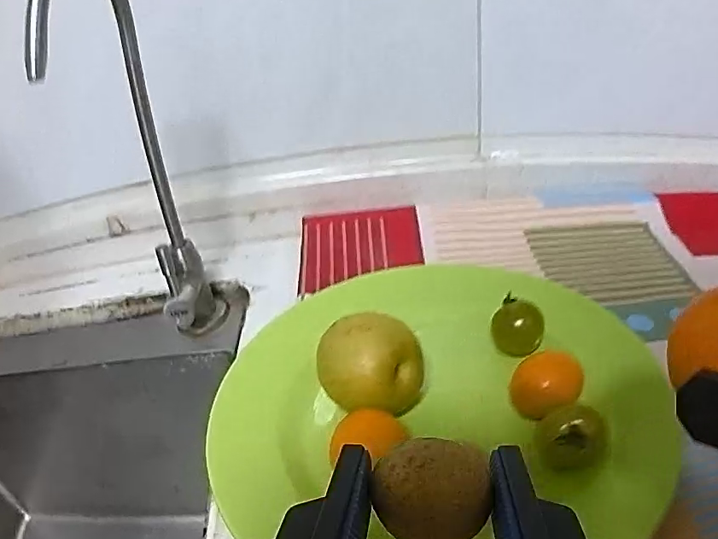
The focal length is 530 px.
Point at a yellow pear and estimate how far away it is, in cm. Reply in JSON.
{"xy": [370, 362], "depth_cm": 22.4}
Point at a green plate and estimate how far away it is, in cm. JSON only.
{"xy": [633, 490], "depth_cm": 19.8}
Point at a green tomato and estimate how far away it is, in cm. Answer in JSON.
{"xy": [573, 436], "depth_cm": 20.9}
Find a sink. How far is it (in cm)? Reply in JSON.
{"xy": [35, 473], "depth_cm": 37.3}
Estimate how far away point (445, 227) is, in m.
0.39
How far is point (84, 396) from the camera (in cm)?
32.5
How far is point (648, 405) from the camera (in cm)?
23.3
